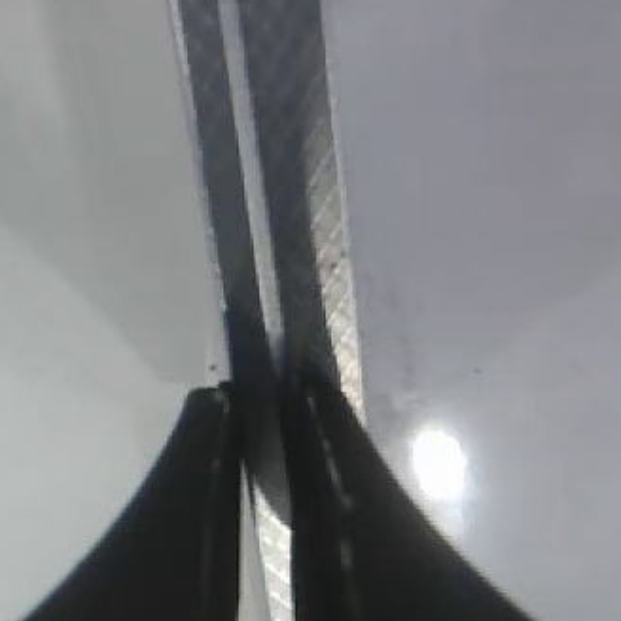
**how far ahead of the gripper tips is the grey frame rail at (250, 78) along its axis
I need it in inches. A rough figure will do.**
1

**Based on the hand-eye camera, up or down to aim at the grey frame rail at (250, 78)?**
up

